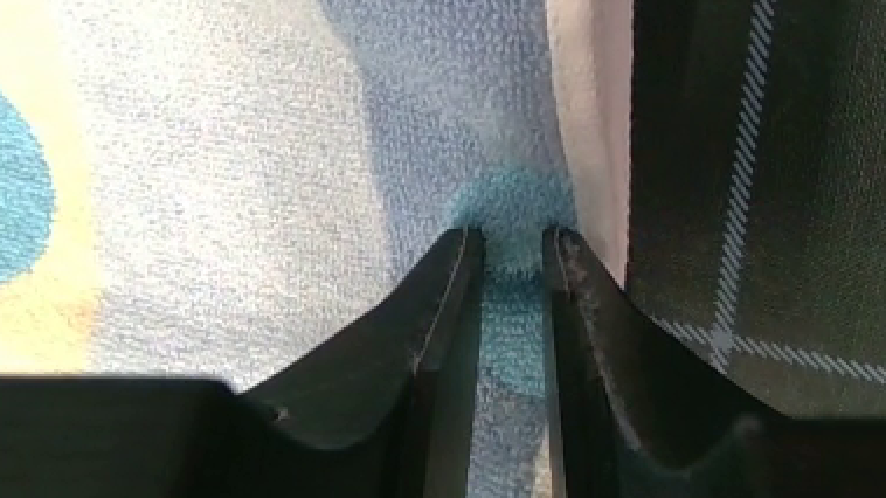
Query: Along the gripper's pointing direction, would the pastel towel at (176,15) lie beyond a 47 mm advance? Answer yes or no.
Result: No
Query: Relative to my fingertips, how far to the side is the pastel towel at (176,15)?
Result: Left 54 mm
